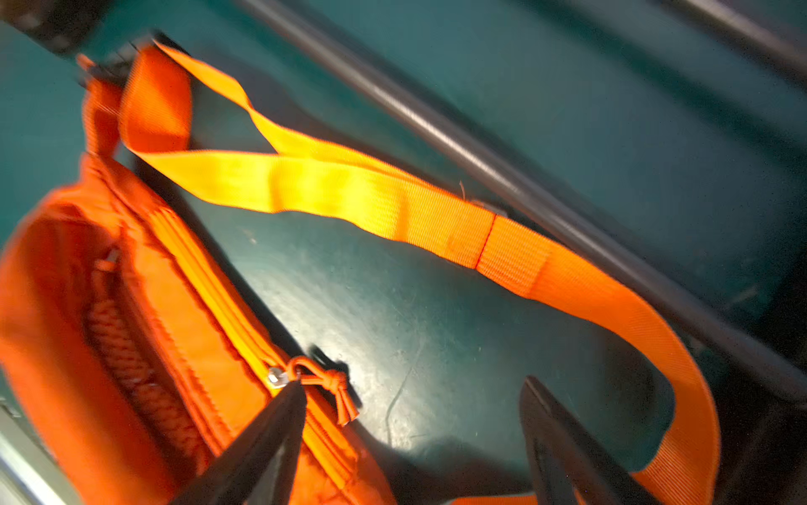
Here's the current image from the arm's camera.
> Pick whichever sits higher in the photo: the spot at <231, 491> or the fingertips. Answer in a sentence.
In the photo, the fingertips appear higher than the spot at <231, 491>.
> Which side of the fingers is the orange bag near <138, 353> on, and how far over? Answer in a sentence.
Measured sideways from the fingers, the position of the orange bag is 6.7 in to the left.
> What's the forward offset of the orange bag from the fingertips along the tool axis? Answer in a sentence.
The approach depth from the fingertips to the orange bag is about 2.6 in.
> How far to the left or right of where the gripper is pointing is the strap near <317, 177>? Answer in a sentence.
Taken left-right from the claw, the strap near <317, 177> is located 2.3 in to the left.
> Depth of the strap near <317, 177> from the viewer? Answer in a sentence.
The strap near <317, 177> has a depth from the camera of 6.9 in.
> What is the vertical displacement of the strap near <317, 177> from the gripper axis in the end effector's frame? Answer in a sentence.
In the wrist camera image, the vertical offset of the strap near <317, 177> from the gripper's pointing line is 1.7 in up.
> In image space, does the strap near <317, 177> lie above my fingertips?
Yes.
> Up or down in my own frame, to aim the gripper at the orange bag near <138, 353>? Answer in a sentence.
For pointing at the orange bag near <138, 353>, the required vertical shift in the gripper frame is down.
